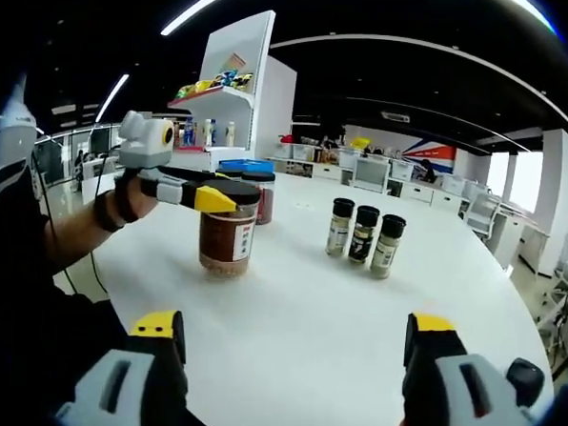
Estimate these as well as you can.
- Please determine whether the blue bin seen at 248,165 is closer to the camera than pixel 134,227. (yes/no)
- No
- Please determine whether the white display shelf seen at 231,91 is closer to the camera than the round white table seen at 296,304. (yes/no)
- No
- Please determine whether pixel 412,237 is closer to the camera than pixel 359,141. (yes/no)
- Yes
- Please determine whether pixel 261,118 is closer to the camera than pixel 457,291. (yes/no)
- No
